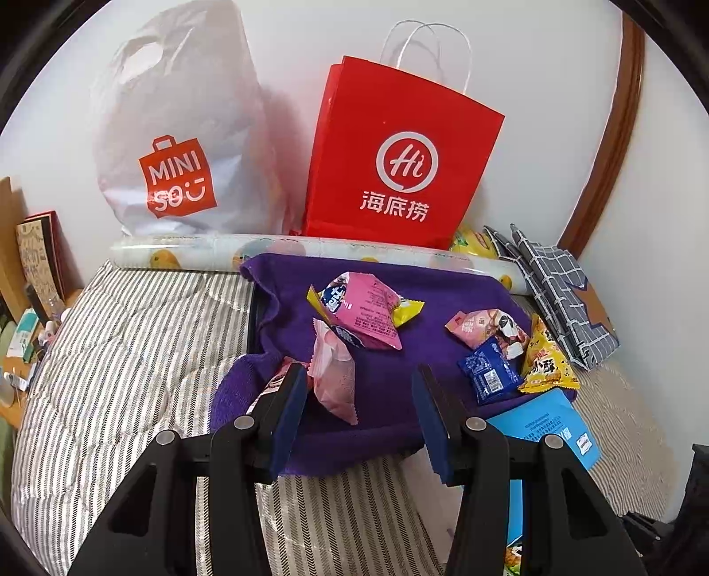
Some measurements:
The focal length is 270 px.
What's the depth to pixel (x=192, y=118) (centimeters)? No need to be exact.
19 cm
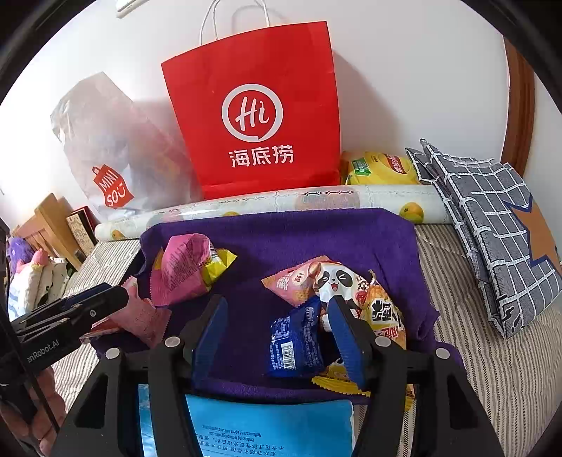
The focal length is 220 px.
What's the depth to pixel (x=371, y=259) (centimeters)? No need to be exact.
23 cm
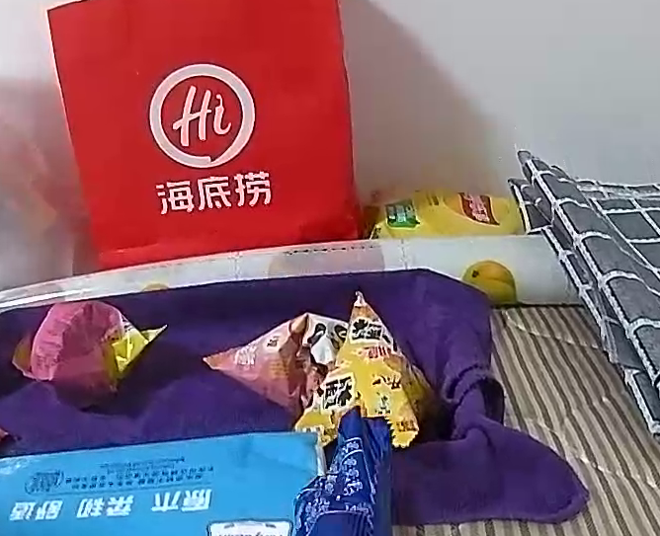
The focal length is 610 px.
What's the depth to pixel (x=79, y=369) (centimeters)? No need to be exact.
33 cm
